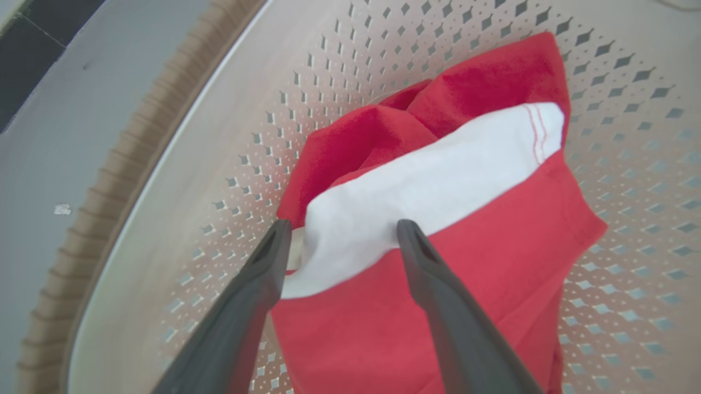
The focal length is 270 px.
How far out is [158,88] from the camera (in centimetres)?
8.1

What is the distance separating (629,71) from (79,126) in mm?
394

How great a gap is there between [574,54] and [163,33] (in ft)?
1.079

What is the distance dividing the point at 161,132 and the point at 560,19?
17.6 centimetres

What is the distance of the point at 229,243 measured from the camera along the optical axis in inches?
5.77

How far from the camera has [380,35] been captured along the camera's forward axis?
15.0 centimetres

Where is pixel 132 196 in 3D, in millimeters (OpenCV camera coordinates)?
(-70, 2, 85)

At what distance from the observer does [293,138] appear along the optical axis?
0.154m

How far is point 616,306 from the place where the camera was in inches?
5.06

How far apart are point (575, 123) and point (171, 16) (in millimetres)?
351

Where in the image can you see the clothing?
(492, 263)

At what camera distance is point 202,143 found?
0.103 metres

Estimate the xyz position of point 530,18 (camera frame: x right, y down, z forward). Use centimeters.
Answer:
(8.9, -8.4, 12.6)

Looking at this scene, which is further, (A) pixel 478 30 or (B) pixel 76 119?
(B) pixel 76 119

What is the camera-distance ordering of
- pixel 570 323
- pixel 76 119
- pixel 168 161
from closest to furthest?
pixel 168 161 < pixel 570 323 < pixel 76 119

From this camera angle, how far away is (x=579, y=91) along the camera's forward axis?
0.138 metres

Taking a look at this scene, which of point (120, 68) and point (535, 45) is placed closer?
point (535, 45)

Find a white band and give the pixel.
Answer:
(438,181)

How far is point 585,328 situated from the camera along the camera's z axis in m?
0.138
